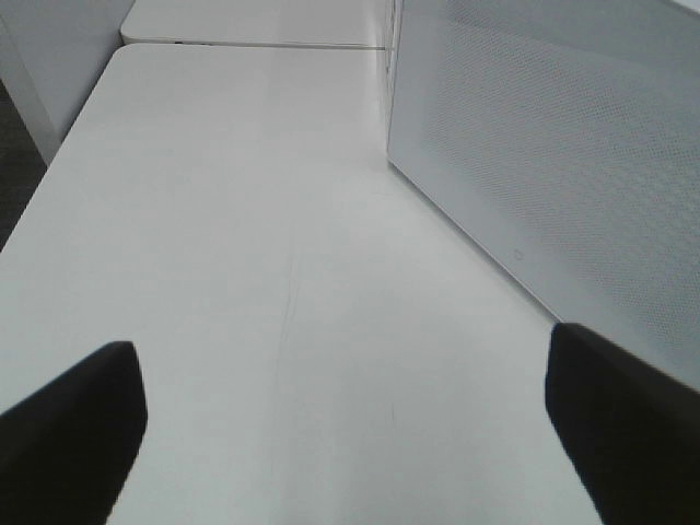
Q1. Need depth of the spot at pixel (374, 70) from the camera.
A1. 68 cm

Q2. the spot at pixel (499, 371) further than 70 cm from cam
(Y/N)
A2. N

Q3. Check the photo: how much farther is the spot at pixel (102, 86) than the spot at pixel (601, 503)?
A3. 55 cm

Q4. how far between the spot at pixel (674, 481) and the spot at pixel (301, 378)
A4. 34 cm

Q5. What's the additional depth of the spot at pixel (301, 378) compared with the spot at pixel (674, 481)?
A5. 32 cm

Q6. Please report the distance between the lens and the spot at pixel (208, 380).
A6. 40 cm

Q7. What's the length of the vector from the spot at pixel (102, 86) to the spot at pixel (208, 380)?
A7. 43 cm

